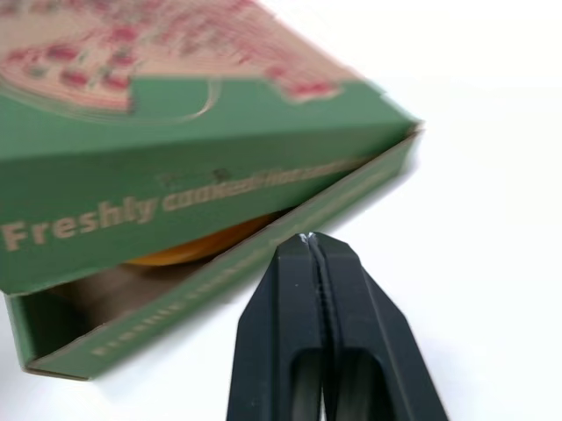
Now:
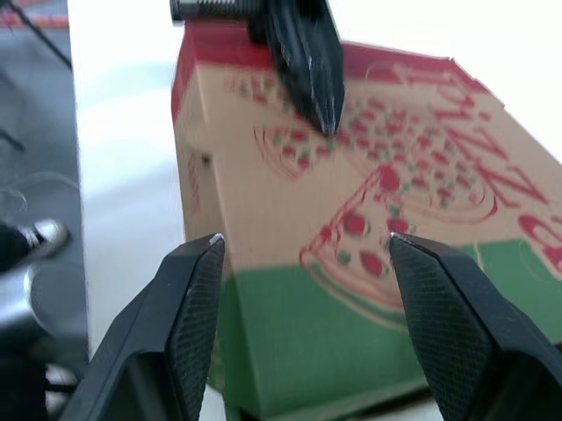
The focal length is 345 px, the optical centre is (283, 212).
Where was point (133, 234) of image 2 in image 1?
out of view
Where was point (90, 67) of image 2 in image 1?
out of view
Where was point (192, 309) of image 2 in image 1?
on the gripper
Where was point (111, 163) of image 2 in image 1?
out of view
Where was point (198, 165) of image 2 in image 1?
out of view
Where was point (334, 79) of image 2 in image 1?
out of view
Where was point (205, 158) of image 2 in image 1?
out of view
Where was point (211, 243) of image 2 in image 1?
on the gripper
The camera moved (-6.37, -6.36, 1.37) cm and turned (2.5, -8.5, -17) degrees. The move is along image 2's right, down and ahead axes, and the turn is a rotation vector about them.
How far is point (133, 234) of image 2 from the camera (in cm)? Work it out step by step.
Match in image 1: out of view, so can't triangulate
Estimated depth ≈ 23.8 cm
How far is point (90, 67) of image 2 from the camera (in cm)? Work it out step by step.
Match in image 1: out of view, so can't triangulate
Estimated depth ≈ 36.1 cm
